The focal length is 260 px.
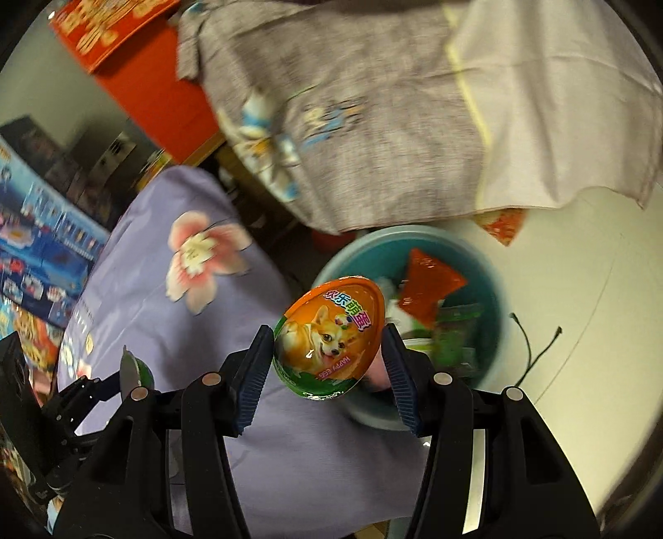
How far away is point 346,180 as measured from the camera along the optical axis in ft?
1.09

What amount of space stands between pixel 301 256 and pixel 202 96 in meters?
0.55

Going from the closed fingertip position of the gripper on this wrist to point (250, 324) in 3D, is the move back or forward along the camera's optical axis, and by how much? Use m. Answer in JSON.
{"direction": "forward", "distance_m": 0.115}

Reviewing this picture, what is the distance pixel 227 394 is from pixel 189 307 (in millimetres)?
258

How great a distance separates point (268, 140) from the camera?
0.44m

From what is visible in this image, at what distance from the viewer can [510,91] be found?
242 mm

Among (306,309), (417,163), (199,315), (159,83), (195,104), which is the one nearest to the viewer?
(306,309)

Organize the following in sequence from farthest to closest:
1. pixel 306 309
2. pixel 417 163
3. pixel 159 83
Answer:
pixel 159 83 → pixel 417 163 → pixel 306 309

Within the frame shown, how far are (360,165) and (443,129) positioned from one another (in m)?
0.13

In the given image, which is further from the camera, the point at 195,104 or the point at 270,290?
the point at 195,104

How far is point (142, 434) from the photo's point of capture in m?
0.04

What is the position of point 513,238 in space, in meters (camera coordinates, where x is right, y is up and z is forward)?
(0.559, 0.086, 0.616)

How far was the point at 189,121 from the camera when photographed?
18.29 inches

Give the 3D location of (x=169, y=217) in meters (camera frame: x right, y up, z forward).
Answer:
(-0.266, 0.083, 0.363)

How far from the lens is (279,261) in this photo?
766 millimetres

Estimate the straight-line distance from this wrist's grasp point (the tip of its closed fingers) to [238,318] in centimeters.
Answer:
15.2

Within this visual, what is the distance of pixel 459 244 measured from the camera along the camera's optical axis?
0.874 ft

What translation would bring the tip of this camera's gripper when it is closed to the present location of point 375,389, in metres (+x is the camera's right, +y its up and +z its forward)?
(0.062, -0.126, 0.175)

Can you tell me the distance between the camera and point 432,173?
29.0cm

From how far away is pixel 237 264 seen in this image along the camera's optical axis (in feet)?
0.99

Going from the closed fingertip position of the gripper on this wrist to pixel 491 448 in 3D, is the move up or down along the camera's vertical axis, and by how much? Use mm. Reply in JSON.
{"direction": "down", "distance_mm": 19}

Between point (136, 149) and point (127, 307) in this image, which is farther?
point (136, 149)

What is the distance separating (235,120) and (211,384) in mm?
480

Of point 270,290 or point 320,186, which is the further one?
point 320,186

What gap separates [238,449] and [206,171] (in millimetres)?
566

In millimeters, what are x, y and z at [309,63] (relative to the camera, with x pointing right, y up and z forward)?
(-35, 394, 377)
